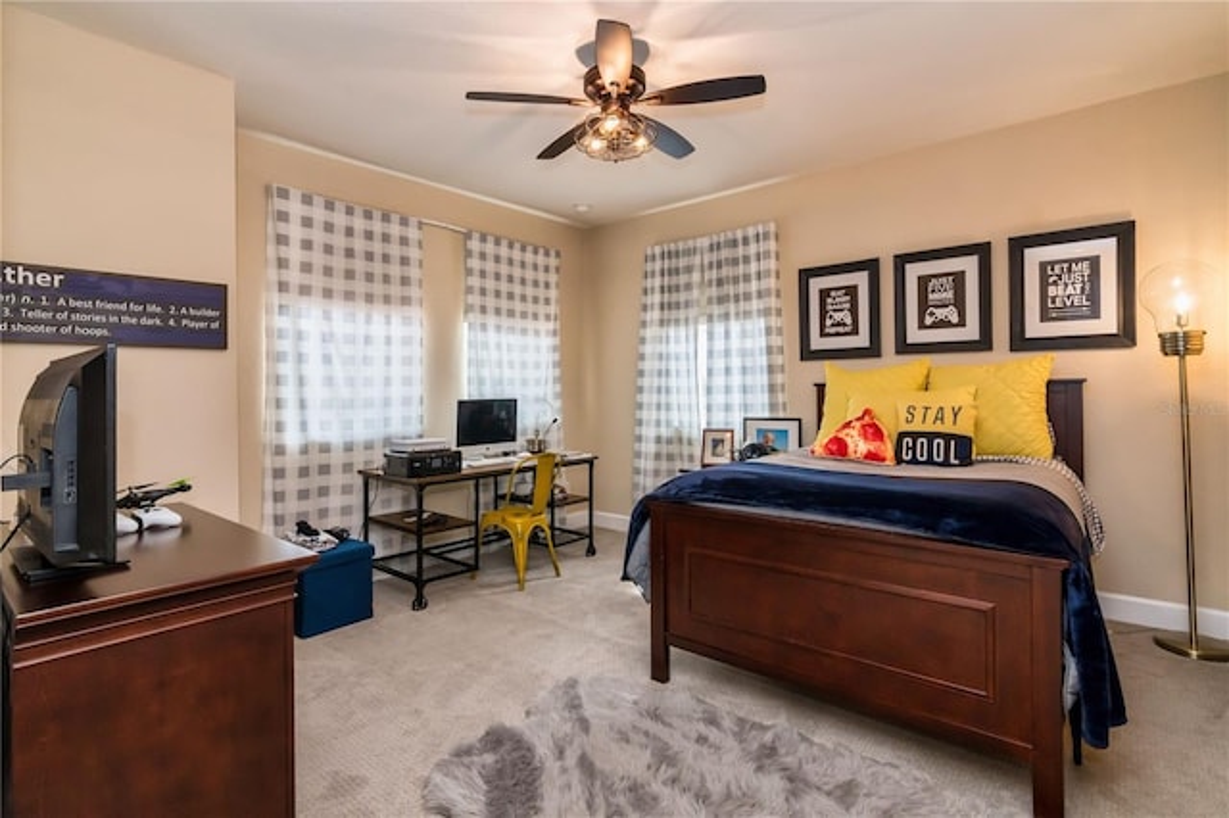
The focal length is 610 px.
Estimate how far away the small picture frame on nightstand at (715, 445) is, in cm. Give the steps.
Opposite edges: (716, 428), (716, 465)
Actual span: about 26.1 cm
Span in pixels = 465 - 428 = 37 px
Depth = focal length * actual span / span in pixels = 610 * 26.1 / 37 = 430.3 cm
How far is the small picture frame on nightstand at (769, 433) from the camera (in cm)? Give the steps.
Opposite edges: (742, 434), (801, 434)
Actual span: about 39.6 cm
Span in pixels = 801 - 742 = 59 px
Depth = focal length * actual span / span in pixels = 610 * 39.6 / 59 = 409.4 cm
